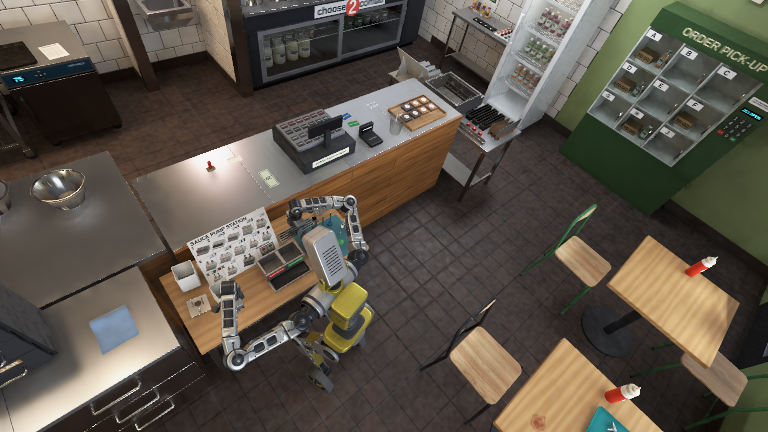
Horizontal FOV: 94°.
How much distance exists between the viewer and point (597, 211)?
13.024 ft

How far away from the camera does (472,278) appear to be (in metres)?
3.192

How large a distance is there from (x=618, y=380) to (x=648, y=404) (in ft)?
0.807

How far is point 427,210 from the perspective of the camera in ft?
11.753

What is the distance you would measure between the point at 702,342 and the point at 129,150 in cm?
480.4

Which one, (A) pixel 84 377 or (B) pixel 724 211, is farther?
(B) pixel 724 211

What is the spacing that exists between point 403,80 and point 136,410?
3.232 metres

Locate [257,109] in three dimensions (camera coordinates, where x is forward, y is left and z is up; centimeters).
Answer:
(407.7, 142.9, 120.3)

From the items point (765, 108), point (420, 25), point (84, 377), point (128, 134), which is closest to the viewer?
point (84, 377)

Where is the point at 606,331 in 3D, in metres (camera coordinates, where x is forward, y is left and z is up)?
(3.040, -1.874, -0.973)

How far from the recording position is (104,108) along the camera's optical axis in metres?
3.294

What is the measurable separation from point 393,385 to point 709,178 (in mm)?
3863

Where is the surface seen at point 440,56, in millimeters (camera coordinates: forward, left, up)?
(5466, -856, 2415)

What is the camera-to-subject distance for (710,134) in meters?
3.288

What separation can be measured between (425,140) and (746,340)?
3.396m

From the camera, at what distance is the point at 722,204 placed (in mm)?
3764

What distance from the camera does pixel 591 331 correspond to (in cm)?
304.3

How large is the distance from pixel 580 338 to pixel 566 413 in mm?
1304

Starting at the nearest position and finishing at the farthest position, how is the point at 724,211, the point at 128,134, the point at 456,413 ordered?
the point at 456,413 → the point at 128,134 → the point at 724,211

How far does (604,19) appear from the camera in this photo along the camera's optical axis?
3816 mm

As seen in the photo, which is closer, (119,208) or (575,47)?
(119,208)

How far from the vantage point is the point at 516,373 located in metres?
2.285

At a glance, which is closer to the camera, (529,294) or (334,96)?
(529,294)
